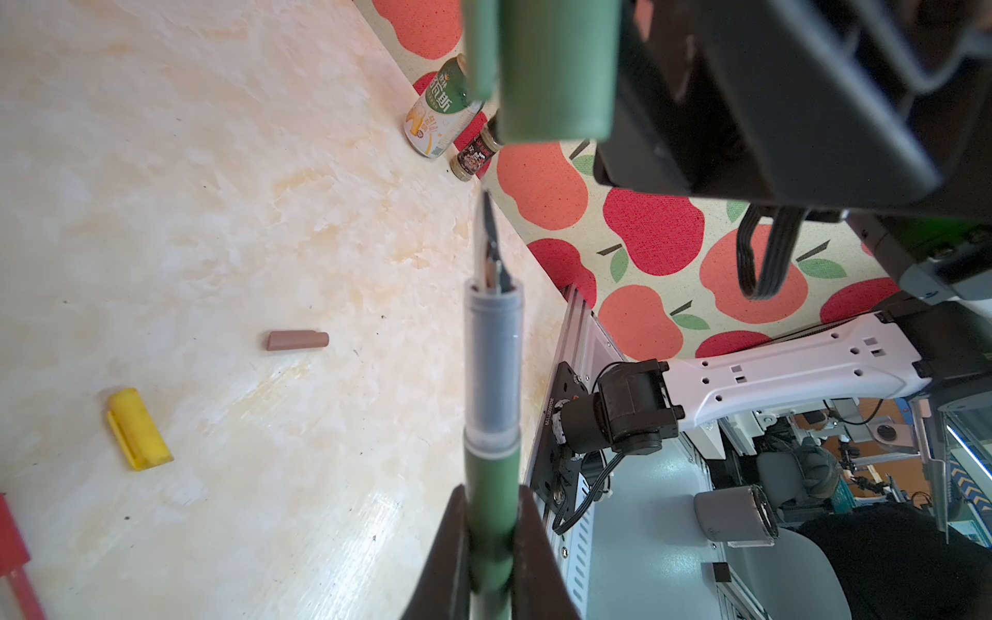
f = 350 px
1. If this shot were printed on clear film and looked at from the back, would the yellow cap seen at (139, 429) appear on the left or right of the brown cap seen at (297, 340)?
right
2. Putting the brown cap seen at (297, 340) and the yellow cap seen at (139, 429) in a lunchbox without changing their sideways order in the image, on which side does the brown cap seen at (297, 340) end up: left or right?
right
